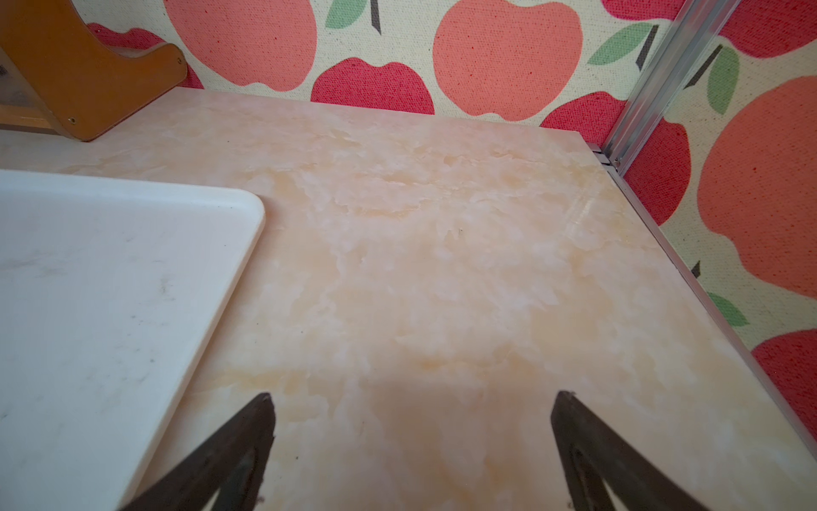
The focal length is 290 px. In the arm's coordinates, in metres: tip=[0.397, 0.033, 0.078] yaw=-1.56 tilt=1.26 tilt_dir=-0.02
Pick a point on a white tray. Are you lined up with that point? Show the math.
White tray: pixel (123, 258)
Going straight down, the gripper lands at: (397, 460)
Gap right in the picture ≈ -0.196 m
Gap up in the picture ≈ 0.102 m
Picture right, in the arm's axes = (cos(yaw), sin(yaw)) = (cos(-1.56), sin(-1.56)) = (0.011, -1.000)
Picture up, in the arm's axes = (-sin(yaw), cos(yaw)) = (1.000, 0.011)
Move = gap right * picture right + gap up * picture up = -0.196 * (0.011, -1.000) + 0.102 * (1.000, 0.011) = (0.100, 0.197) m
Goal = tip + move = (0.397, 0.033) + (0.100, 0.197) = (0.497, 0.230) m
Distance to move = sqrt(0.100^2 + 0.197^2) = 0.221 m
Lined up (within 0.02 m)? 0.221 >= 0.02, so no
